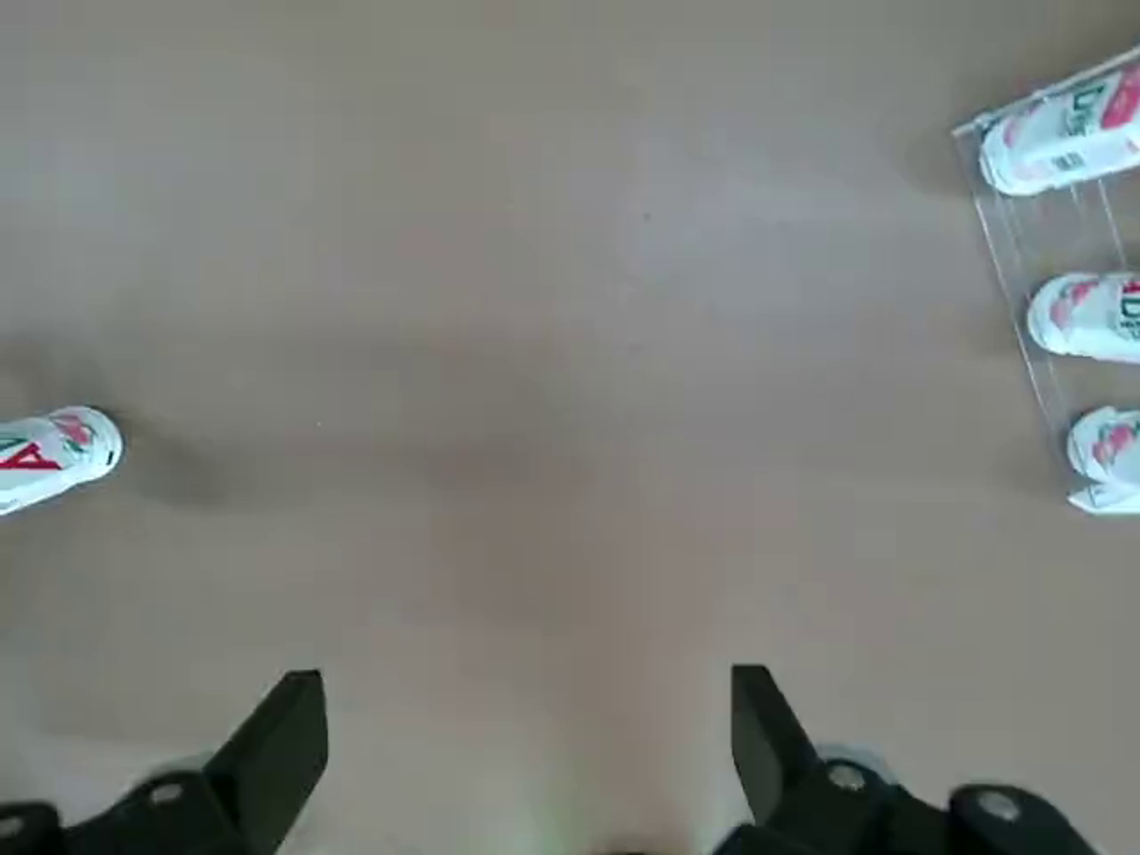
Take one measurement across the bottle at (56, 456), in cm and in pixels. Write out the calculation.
Physical size ~ 6.2 cm
Edge pixels: (47, 415), (64, 490)
Size in pixels = sqrt((64 - 47)**2 + (490 - 415)**2) = 77 px
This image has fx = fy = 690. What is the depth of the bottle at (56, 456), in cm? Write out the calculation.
Distance = focal length * physical size / size in pixels = 690 * 6.2 / 77 = 55.6 cm
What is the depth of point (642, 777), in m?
0.686
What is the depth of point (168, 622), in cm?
65.5
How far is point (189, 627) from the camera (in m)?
0.656
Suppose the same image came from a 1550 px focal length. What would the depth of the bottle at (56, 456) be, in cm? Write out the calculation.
Distance = focal length * physical size / size in pixels = 1550 * 6.2 / 77 = 124.8 cm
